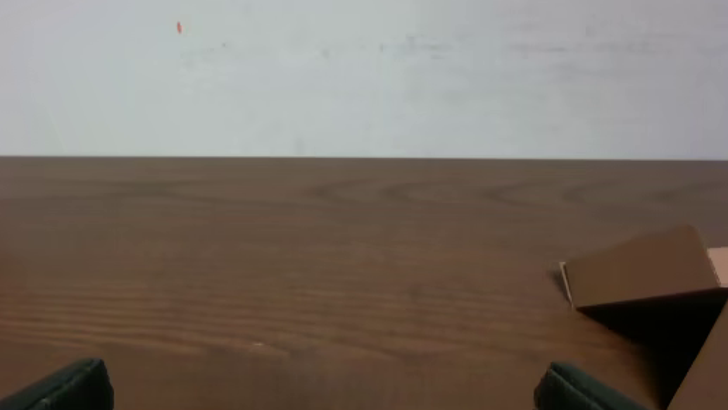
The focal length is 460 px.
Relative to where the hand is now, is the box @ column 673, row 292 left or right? right
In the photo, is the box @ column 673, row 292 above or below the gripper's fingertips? above
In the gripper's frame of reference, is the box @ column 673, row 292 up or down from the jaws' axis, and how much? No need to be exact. down 8cm
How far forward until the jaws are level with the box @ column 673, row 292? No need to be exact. around 15cm
